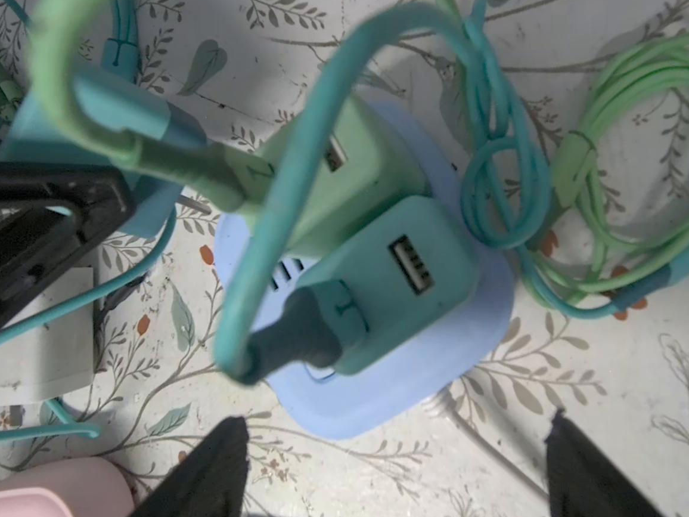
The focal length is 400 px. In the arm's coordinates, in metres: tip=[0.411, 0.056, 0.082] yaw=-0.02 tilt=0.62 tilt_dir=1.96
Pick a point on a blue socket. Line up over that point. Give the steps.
Blue socket: at (403, 383)
Where the gripper would land: (423, 389)
Gap right in the picture ≈ -0.007 m
Gap up in the picture ≈ 0.001 m
Picture right, in the arm's axes = (cos(yaw), sin(yaw)) = (cos(-0.02), sin(-0.02)) = (1.000, -0.020)
Picture up, in the arm's axes = (-sin(yaw), cos(yaw)) = (0.020, 1.000)
Move = gap right · picture right + gap up · picture up = -0.007 · (1.000, -0.020) + 0.001 · (0.020, 1.000) = (-0.007, 0.001) m
Goal = tip + move = (0.411, 0.056) + (-0.007, 0.001) = (0.404, 0.057) m
Length of the move = √((-0.007)² + 0.001²) = 0.007 m
Lined up to begin with (within 0.02 m)? 0.007 < 0.02, so yes
